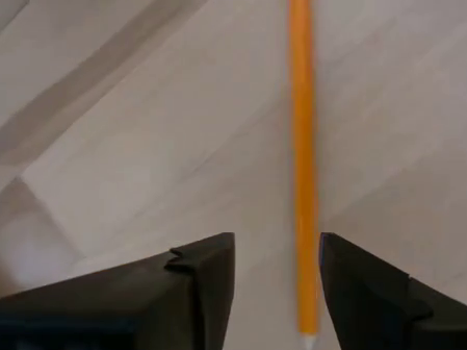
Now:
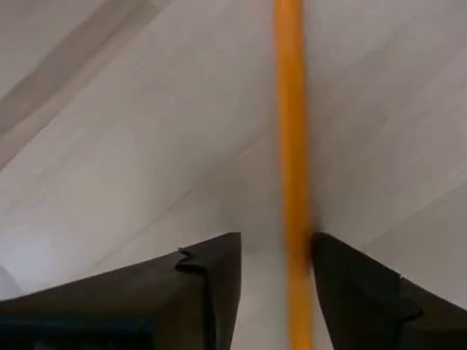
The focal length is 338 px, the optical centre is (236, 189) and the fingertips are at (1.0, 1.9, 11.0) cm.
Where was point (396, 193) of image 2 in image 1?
[386, 152]
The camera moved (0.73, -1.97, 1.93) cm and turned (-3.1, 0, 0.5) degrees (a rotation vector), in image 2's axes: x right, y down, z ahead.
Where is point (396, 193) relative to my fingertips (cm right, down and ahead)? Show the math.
In image 1: (386, 152)
Lens distortion: small
Without the rotation = (386, 152) rotated by (3.1, 0, -0.5) degrees = (387, 132)
Disparity in y = 132 − 193 = -61 px
Pixels from centre = 132 − 189 = -57 px
Depth = (focal length × move down − pixels from centre × move ahead) / disparity = (338 × (-1.97) − (-57) × 1.93) / (-61) = (-665.86 − (-110.01)) / (-61) = -555.85 / (-61) = 9.1 cm
Right of the camera = (x − centre x) × depth / focal length = (396 − 236) × 9.1 / 338 = 4.3 cm
Down from the camera = (y − centre y) × depth / focal length = (193 − 189) × 9.1 / 338 = 0.1 cm
From the fingertips = (right, down, depth) − fingertips = (4.3, 0.1, 9.1) − (1.0, 1.9, 11.0) = (3.3, -1.8, -1.9) cm
Would the fingertips close on that exact spot? no
